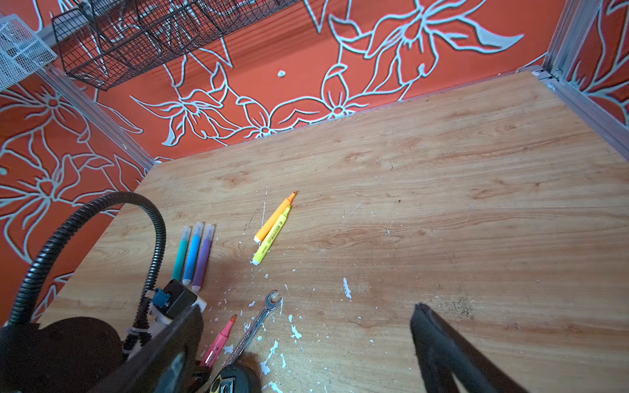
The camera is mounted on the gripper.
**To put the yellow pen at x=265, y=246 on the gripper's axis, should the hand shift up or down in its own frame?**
down

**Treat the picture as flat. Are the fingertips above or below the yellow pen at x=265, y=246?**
Below.

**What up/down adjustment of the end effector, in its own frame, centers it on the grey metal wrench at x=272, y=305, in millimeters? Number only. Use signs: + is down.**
211

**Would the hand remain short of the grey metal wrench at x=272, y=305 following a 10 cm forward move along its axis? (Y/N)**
Y.

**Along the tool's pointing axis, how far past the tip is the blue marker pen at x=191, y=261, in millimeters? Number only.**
275

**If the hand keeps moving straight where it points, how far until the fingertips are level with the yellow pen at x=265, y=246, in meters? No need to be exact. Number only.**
0.25

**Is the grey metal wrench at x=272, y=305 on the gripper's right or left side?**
left

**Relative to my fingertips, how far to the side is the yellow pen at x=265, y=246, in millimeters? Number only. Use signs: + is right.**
-72

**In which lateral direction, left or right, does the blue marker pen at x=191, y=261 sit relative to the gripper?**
left

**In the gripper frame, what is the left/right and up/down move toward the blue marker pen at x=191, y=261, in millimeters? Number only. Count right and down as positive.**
-229, 230

